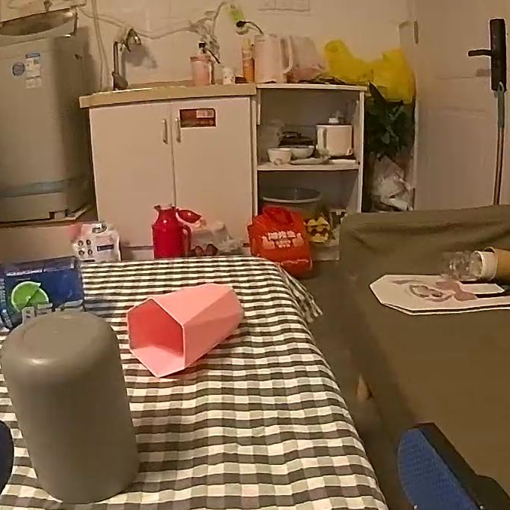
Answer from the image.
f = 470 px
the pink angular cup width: 6 cm.
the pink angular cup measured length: 10 cm.
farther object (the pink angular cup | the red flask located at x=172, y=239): The red flask.
